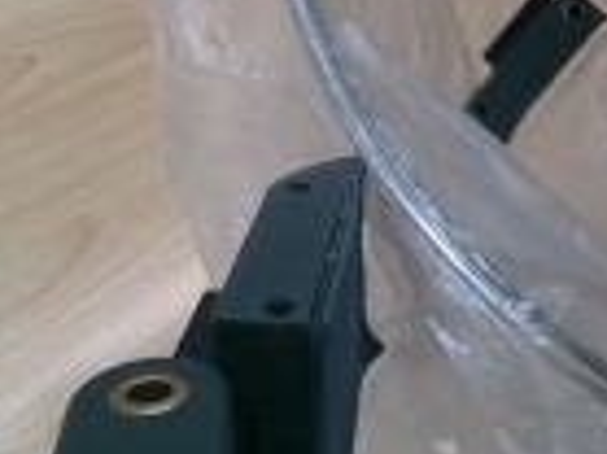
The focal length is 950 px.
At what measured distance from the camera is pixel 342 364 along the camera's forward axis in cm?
8.5

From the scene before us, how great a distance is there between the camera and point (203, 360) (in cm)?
8.1

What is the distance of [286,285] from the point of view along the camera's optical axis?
0.260 feet

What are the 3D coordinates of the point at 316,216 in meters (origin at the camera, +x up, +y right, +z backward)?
(0.001, 0.002, -0.092)

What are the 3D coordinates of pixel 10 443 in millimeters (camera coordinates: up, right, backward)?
(-51, -67, -237)

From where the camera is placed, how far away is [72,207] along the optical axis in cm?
28.2

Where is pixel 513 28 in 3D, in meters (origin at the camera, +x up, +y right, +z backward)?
(0.039, 0.041, -0.181)

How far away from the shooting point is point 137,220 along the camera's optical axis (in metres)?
0.285

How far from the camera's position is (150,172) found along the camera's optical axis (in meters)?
0.296

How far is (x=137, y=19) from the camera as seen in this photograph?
1.103ft

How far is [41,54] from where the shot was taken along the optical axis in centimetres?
31.5

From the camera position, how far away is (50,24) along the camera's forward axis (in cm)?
32.4
